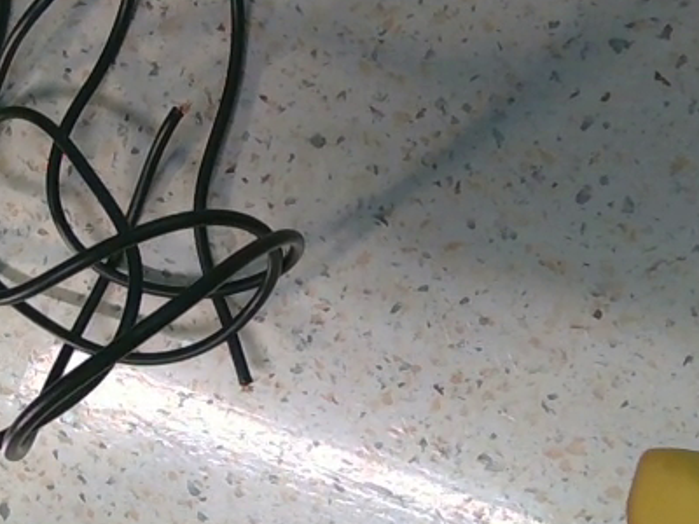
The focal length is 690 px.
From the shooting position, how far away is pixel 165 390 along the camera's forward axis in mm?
178

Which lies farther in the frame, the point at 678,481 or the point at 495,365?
the point at 495,365

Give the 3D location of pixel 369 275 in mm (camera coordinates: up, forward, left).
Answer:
(-3, 169, -5)

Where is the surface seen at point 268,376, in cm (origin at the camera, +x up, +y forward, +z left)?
(-2.9, 17.4, 2.1)

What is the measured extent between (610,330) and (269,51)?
0.10 meters

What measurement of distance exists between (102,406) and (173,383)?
0.02 meters

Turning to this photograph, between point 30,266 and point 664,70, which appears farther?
point 30,266

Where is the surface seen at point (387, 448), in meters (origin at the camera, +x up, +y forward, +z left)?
(-0.046, 0.173, -0.009)

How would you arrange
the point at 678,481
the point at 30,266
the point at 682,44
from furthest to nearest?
the point at 30,266 → the point at 682,44 → the point at 678,481

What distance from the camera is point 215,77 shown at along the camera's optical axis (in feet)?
0.55

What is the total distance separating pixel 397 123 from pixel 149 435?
0.340 ft

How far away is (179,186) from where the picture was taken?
0.17 m

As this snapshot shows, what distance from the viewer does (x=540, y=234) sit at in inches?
6.43

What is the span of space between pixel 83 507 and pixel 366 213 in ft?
0.37

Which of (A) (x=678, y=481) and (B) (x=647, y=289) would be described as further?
(B) (x=647, y=289)

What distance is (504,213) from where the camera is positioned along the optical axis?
0.16 m

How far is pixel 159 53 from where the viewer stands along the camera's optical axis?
167mm

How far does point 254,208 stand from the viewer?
0.17 meters

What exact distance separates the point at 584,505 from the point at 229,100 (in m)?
0.13

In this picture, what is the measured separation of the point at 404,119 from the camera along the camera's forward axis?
0.16 meters

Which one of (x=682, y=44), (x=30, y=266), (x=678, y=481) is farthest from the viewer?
(x=30, y=266)

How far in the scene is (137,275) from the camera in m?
0.17

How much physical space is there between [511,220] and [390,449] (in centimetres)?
6.3
